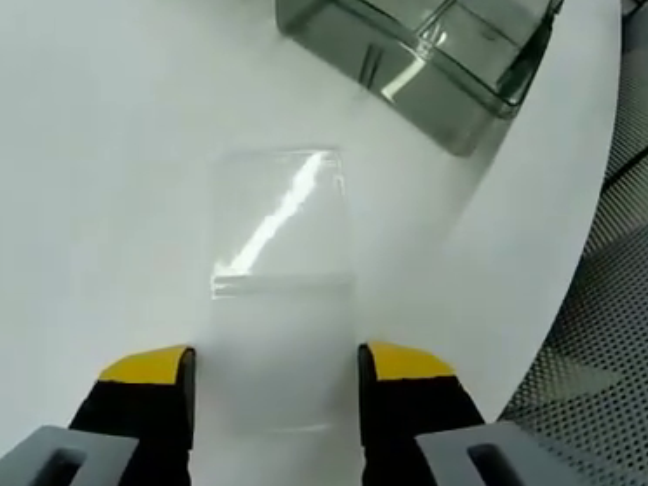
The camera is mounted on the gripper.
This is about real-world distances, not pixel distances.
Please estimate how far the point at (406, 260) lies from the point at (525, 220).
The distance from the point at (406, 260) to the point at (525, 220) is 6.4 cm.
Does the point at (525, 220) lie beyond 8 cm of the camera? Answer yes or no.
yes
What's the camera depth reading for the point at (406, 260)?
From the lens, the point at (406, 260) is about 14.1 cm away.
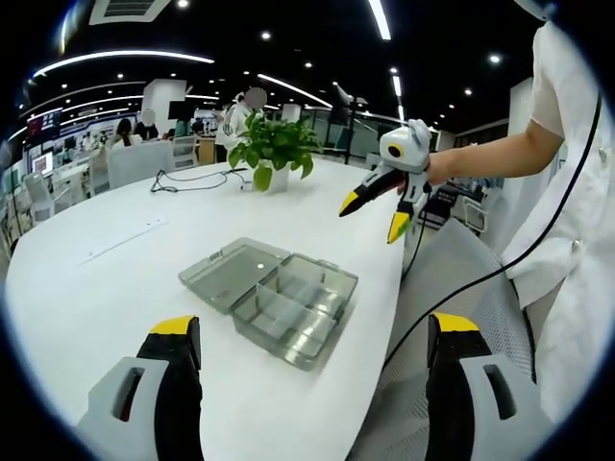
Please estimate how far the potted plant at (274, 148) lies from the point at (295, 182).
The distance from the potted plant at (274, 148) to the point at (295, 182) is 29.5 cm.
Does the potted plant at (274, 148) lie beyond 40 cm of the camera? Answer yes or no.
yes
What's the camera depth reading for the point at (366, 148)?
From the lens, the point at (366, 148) is about 489.8 cm away.
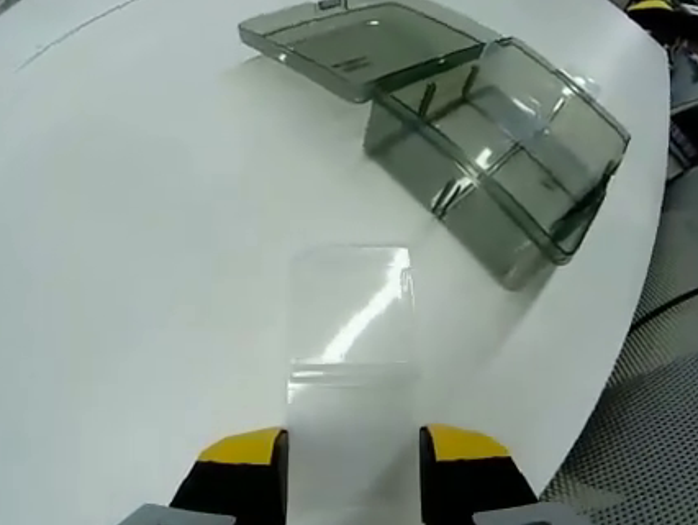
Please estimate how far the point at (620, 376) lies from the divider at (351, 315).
The distance from the point at (620, 376) to the divider at (351, 315) is 17.5 cm.
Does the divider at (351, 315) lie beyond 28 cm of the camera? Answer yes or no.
no
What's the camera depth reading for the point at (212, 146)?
From the lens, the point at (212, 146) is about 17.2 cm away.
